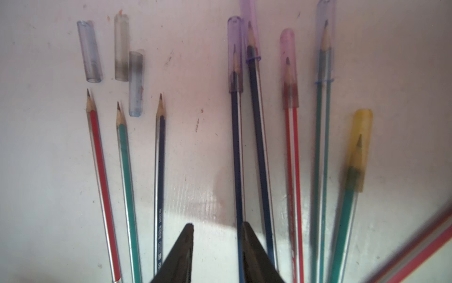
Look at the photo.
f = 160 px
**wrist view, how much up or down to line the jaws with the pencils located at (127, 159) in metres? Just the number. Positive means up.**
+0.011

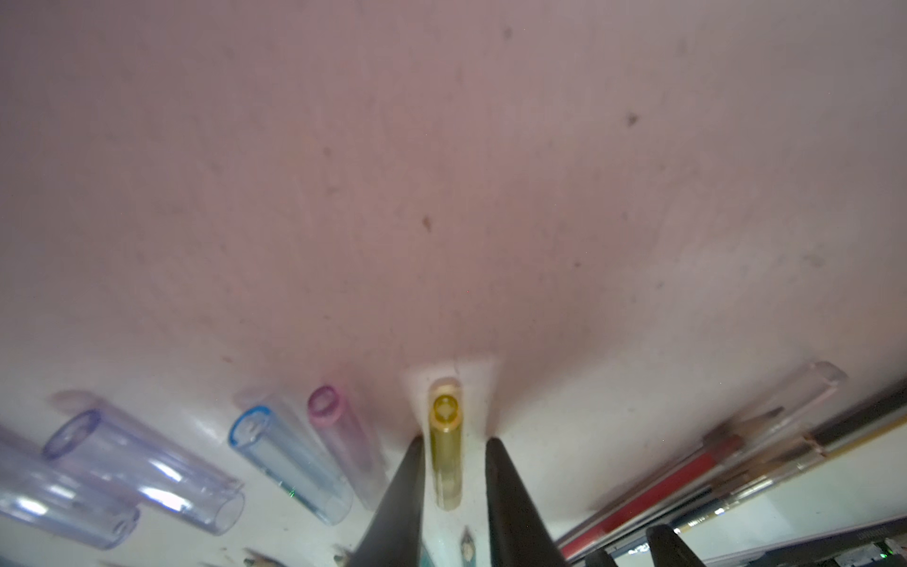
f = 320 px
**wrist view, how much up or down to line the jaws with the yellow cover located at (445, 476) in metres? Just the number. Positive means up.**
-0.004

